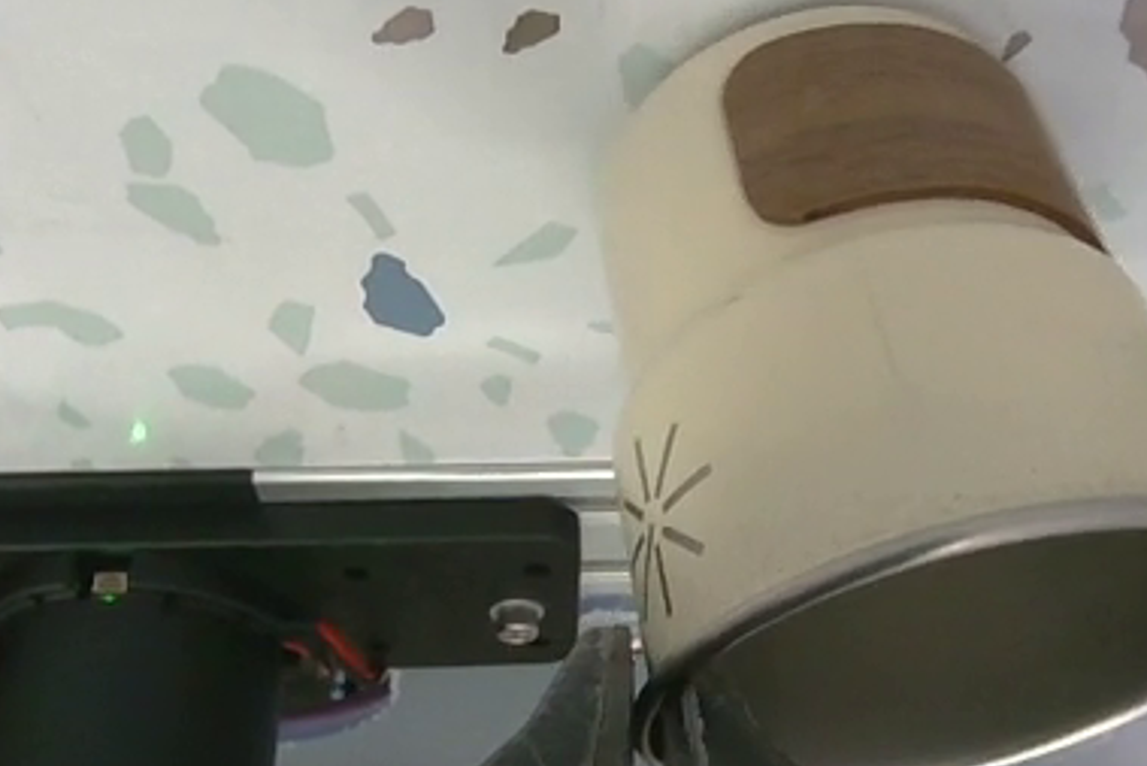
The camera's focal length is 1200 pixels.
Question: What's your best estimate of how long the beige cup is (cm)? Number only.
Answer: 10.5

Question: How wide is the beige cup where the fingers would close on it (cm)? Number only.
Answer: 6.2

